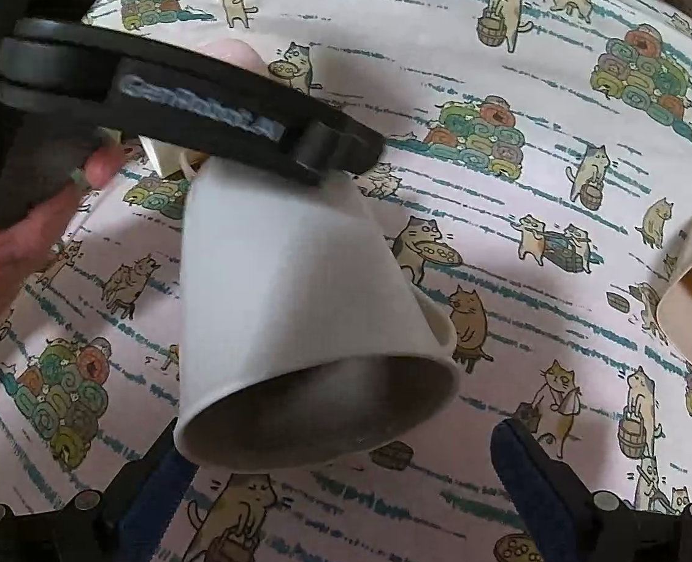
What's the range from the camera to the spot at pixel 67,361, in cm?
Estimated at 15.8 cm.
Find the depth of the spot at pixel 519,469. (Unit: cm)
8.5 cm from the camera.
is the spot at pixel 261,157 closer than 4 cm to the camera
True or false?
False
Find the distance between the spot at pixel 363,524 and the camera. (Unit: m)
It's roughly 0.118 m from the lens.
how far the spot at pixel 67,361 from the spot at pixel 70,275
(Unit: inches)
That's roughly 2.6 in.
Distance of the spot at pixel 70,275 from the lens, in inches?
I'd say 7.8 in.
